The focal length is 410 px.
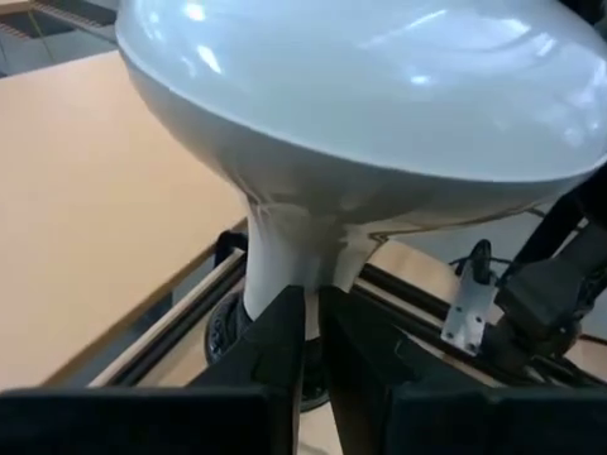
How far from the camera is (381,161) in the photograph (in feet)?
0.256

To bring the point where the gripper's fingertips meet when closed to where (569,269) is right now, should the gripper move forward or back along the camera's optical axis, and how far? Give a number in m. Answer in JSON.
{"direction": "forward", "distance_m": 0.348}

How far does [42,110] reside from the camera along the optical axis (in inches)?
31.81

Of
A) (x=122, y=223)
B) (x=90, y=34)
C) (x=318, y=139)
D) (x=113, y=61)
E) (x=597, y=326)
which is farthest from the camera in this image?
(x=90, y=34)

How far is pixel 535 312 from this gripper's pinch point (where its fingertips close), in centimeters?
43.5

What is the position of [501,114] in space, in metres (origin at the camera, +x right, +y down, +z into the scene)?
(0.038, -0.022, 0.082)

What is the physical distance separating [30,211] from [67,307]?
20.4cm

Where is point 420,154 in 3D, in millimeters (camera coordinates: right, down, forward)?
(22, -14, 78)

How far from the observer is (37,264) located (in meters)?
0.525

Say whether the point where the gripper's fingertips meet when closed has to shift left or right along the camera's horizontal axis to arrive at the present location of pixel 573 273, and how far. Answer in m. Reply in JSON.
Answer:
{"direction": "right", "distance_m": 0.285}

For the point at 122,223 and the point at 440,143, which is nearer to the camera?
the point at 440,143

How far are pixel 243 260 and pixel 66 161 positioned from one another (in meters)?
0.386

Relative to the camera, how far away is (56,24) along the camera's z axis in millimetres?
2919

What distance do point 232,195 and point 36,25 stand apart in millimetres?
2999

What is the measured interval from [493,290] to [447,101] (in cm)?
60.2

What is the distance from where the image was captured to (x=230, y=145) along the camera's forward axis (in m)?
0.082

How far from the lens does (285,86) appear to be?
0.079m

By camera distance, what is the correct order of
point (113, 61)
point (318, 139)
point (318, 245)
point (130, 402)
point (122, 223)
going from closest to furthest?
1. point (130, 402)
2. point (318, 139)
3. point (318, 245)
4. point (122, 223)
5. point (113, 61)

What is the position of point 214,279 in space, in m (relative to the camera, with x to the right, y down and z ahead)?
(-0.126, 0.074, 0.568)

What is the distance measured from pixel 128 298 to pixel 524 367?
0.509 m

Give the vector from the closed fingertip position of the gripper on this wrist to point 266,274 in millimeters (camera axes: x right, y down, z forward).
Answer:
(-13, -7, 6)

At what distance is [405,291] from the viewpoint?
1.992ft

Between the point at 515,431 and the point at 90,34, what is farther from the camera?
the point at 90,34

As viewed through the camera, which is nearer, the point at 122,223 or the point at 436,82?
the point at 436,82

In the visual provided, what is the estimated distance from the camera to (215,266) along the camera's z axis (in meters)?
0.613

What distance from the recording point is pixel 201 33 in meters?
0.081

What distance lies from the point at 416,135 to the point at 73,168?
0.748 m
